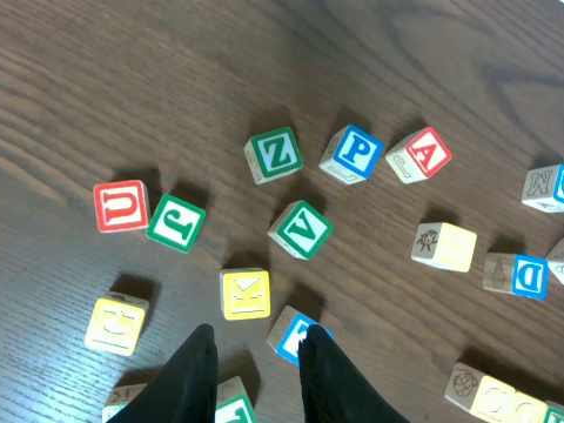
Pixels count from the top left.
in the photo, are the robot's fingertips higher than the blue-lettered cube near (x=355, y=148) No
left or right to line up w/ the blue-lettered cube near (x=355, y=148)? Right
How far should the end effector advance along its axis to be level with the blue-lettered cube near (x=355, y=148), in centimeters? About 19.1 cm
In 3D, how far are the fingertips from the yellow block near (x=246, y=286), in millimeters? About 155 mm
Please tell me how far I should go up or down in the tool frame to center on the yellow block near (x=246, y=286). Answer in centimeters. 8.2 cm down
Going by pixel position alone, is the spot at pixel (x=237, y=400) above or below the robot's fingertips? Below
